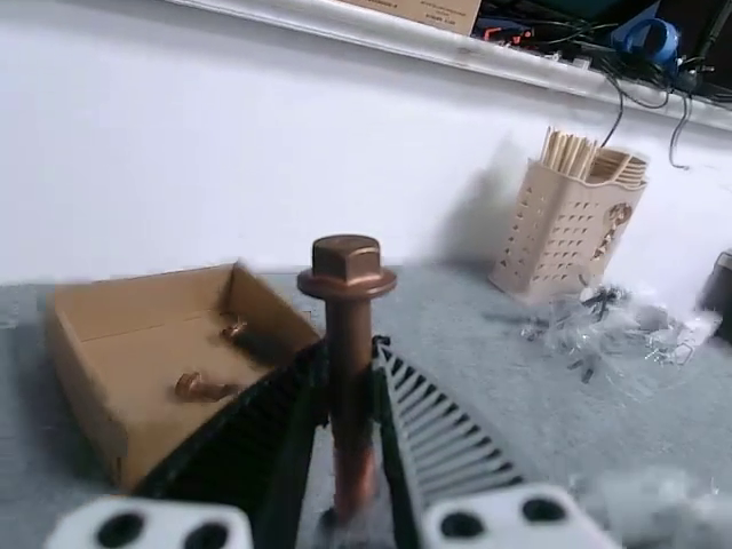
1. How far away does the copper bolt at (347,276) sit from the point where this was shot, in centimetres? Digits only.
11.0
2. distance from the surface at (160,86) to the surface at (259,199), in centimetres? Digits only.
13.5
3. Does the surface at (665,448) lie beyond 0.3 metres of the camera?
yes
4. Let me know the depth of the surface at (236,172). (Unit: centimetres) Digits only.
48.8
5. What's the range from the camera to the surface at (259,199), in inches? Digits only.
20.2
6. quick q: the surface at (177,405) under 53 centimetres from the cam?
yes
